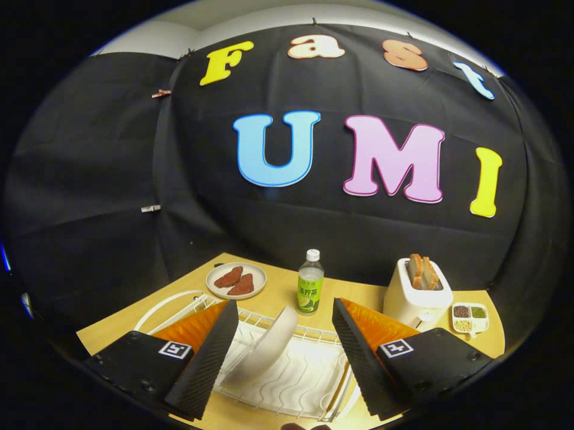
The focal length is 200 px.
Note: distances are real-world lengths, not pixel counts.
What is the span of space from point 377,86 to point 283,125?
0.39m

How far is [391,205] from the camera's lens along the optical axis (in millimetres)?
576

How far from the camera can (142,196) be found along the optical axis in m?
0.75

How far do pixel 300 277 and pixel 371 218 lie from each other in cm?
33.9

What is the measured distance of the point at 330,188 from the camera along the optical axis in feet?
2.06

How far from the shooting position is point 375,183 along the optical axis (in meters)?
0.58

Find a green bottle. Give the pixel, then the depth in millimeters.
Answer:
[311,291], 426 millimeters

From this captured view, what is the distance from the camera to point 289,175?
0.66 m

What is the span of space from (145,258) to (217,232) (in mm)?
435

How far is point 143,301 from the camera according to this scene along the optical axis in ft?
1.40

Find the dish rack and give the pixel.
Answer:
(314, 391)

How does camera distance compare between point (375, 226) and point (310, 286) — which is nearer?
point (310, 286)

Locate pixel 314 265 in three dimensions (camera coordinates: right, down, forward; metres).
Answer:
(0.061, 0.130, 0.425)

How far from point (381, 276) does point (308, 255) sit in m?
0.41

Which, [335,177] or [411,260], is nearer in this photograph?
[411,260]

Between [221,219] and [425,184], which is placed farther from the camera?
[221,219]

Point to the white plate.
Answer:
[266,349]

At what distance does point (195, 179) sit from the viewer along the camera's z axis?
0.80 m

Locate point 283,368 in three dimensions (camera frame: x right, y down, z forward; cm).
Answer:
(-0.8, 35.0, 27.2)

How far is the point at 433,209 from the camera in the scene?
53.0 cm
